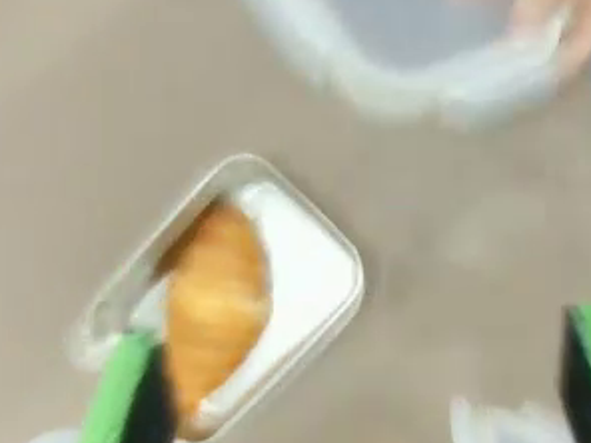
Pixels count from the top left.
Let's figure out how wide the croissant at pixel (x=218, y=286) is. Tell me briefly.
The physical width of the croissant at pixel (x=218, y=286) comes out to 7.0 cm.
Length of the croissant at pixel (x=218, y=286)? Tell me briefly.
Lengthwise, the croissant at pixel (x=218, y=286) comes in at around 13.0 cm.
